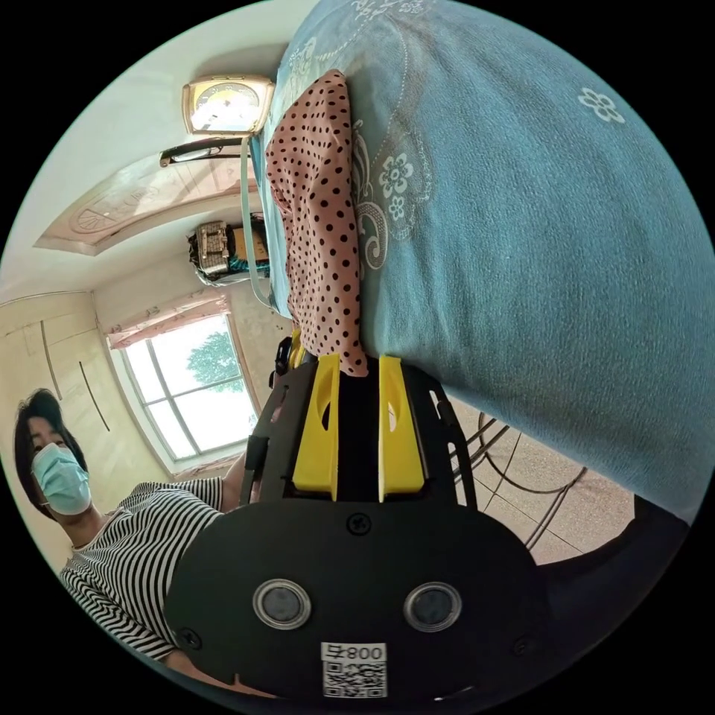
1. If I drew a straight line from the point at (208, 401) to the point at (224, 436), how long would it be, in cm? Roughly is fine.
100 cm
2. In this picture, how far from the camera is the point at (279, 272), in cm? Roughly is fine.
76 cm
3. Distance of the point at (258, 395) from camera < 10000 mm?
yes
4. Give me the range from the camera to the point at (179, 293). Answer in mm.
2563 mm
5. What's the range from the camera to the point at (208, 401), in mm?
3699 mm
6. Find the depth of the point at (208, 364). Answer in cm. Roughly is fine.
348 cm
